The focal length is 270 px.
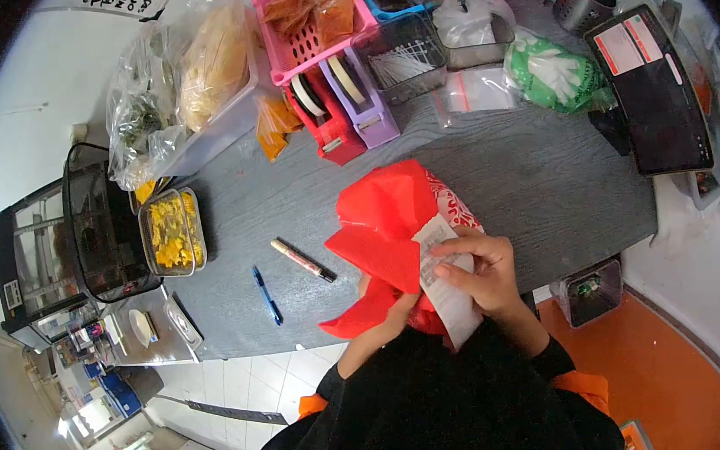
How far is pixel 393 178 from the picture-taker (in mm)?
281

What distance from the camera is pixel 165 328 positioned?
73.8 cm

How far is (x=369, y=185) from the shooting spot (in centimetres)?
29.5

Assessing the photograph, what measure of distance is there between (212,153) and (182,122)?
0.614 feet

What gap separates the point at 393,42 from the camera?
0.379m

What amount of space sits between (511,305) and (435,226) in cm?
10.5

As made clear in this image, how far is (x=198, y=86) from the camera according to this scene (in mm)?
305

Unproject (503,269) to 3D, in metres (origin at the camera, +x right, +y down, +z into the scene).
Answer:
(0.126, 0.037, 0.209)

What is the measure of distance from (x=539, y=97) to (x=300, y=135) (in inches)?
16.62

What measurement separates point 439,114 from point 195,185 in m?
0.577

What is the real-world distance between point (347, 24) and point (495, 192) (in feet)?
1.221

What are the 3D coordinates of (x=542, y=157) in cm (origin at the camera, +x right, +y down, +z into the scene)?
(28.5, -11.3, 33.9)

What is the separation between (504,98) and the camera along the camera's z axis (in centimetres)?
33.9

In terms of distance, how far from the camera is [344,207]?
329 millimetres

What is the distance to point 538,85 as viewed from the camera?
310 millimetres

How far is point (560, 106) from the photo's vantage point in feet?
1.023

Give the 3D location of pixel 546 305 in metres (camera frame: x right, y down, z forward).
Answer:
(0.871, 0.362, 0.976)
